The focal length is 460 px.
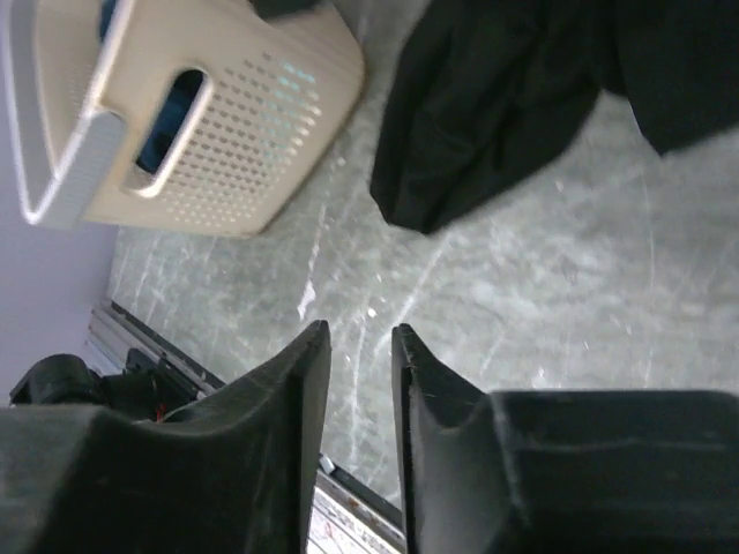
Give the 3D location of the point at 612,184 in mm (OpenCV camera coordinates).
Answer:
(135, -52, 261)

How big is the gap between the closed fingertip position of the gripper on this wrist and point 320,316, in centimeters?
26.7

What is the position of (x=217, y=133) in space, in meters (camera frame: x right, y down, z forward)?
(-0.121, -0.106, 0.341)

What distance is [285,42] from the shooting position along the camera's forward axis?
32.5cm

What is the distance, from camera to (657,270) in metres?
0.242

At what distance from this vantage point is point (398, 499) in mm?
338

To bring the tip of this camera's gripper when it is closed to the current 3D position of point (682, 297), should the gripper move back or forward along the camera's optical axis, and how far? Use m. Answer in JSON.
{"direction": "forward", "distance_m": 0.084}

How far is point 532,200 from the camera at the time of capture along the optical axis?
291 mm

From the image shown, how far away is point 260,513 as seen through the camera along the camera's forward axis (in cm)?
6.7

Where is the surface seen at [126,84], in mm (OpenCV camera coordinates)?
(-156, -117, 278)

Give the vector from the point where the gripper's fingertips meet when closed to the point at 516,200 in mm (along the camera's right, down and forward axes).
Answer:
(94, -65, 148)

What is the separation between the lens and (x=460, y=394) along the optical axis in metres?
0.084

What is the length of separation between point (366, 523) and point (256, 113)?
33.1 cm

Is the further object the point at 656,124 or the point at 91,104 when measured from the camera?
the point at 91,104

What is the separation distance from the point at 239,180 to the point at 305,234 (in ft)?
0.260

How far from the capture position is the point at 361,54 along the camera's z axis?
15.43 inches

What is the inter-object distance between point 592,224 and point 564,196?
0.083 ft

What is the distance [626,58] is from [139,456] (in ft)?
0.914

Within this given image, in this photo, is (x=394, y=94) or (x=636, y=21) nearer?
(x=636, y=21)

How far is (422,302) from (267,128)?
186 millimetres

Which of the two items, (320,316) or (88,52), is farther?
(88,52)

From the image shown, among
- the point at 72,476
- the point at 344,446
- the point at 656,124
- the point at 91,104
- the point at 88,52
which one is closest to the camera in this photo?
the point at 72,476

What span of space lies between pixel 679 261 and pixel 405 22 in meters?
0.281

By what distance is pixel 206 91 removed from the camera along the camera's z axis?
0.313 meters

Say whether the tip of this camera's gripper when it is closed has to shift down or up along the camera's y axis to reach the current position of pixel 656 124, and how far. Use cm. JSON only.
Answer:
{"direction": "up", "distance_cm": 9.3}

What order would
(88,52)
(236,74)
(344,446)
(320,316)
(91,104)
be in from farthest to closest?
(88,52) → (320,316) → (344,446) → (236,74) → (91,104)

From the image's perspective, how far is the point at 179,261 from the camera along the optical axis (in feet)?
1.973
